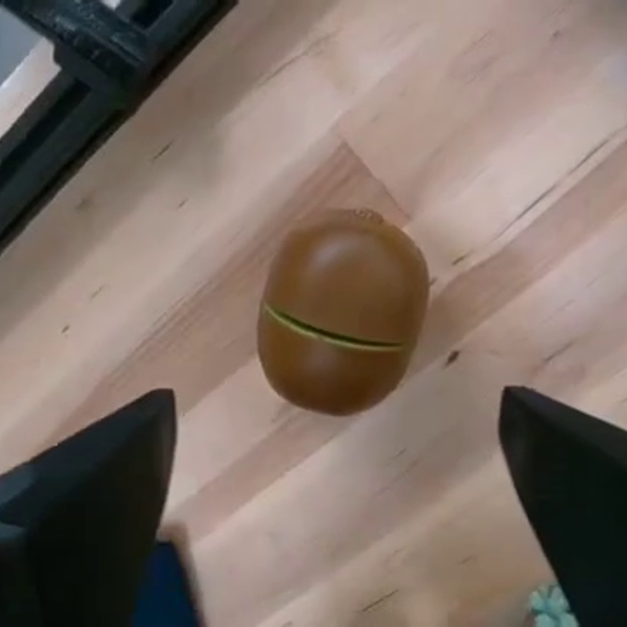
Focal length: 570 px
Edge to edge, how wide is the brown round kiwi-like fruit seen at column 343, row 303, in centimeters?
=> Around 4.9 cm.
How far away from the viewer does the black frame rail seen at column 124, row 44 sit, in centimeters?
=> Around 18.0 cm.
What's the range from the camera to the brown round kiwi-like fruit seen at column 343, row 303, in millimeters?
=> Around 164 mm.
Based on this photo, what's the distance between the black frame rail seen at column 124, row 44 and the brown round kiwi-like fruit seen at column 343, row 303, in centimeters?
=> Around 10.9 cm.
